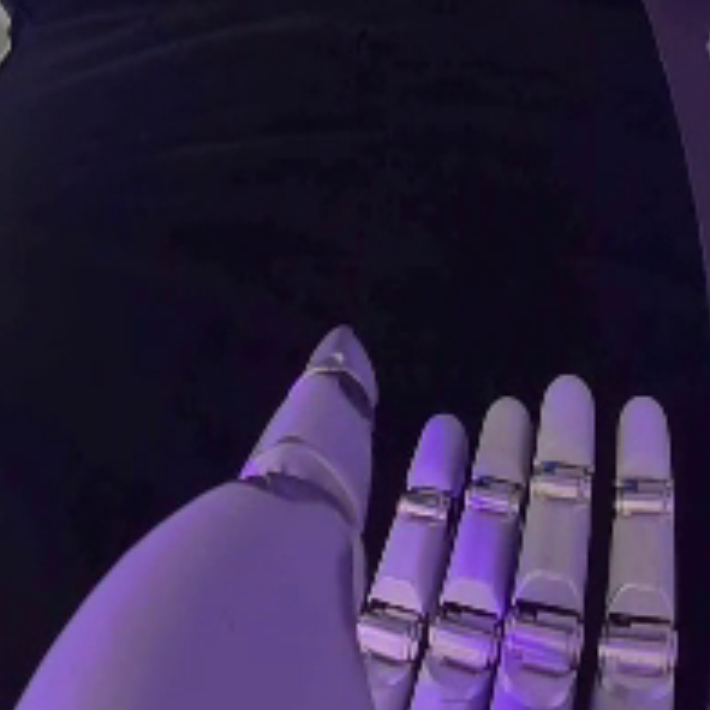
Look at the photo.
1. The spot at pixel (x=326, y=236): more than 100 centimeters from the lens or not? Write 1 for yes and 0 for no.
0
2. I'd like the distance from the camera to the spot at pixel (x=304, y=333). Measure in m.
About 0.671 meters.
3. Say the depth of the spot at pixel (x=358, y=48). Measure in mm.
About 889 millimeters.
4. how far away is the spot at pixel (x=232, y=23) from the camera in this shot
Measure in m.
About 0.995 meters.
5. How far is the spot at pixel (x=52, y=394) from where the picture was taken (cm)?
About 70.7 centimeters.
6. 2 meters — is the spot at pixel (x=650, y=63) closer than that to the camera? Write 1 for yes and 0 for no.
1
